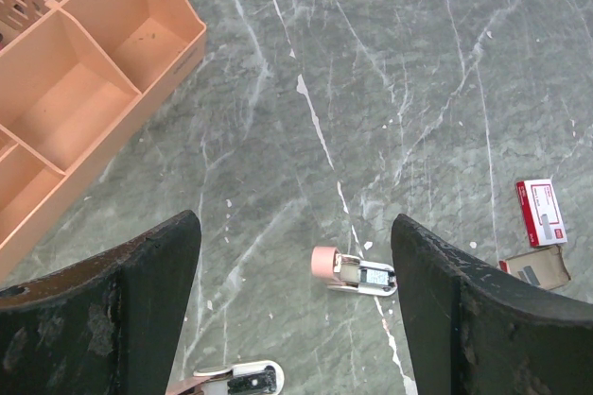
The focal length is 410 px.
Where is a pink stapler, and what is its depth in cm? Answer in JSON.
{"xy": [355, 276], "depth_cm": 33.6}
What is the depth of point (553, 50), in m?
0.523
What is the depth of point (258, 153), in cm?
36.6
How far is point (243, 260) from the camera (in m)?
0.334
